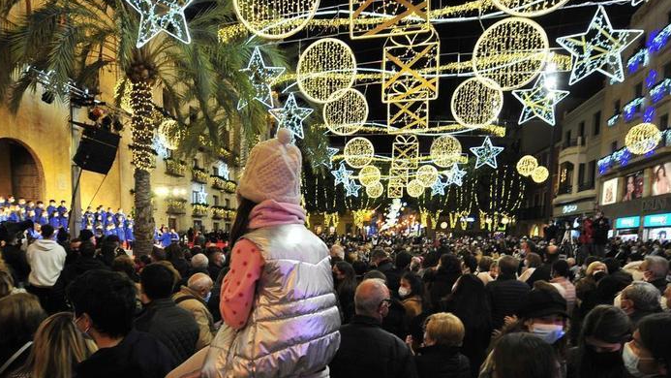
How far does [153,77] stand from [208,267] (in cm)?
617

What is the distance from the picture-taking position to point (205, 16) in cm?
1117

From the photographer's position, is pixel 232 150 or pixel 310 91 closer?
pixel 310 91

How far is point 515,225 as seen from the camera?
4609 centimetres

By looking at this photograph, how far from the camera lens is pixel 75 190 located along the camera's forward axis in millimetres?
10785

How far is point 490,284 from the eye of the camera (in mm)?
5109

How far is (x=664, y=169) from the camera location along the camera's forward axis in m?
22.0

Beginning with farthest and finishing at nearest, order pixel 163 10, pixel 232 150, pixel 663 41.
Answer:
pixel 663 41, pixel 232 150, pixel 163 10

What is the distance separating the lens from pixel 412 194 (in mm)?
23679

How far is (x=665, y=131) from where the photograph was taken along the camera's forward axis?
830 inches

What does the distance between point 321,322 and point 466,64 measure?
39.5 ft

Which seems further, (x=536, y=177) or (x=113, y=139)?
(x=536, y=177)

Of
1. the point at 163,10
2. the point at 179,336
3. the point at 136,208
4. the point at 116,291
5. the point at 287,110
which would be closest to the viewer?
the point at 116,291

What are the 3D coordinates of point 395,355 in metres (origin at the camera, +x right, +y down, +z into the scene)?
(0.40, 1.11, 2.77)

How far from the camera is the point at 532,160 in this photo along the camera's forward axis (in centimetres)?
2324

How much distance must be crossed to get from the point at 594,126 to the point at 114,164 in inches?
1292

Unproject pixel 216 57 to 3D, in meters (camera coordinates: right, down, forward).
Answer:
(-3.16, -3.48, 11.27)

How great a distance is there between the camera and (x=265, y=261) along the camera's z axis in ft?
5.97

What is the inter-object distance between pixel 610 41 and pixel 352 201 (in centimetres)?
2866

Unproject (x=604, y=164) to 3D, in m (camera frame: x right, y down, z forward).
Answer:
(17.74, -1.61, 27.39)

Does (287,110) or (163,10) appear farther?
(287,110)

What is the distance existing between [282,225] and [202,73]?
8.45m

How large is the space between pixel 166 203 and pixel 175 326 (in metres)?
24.4
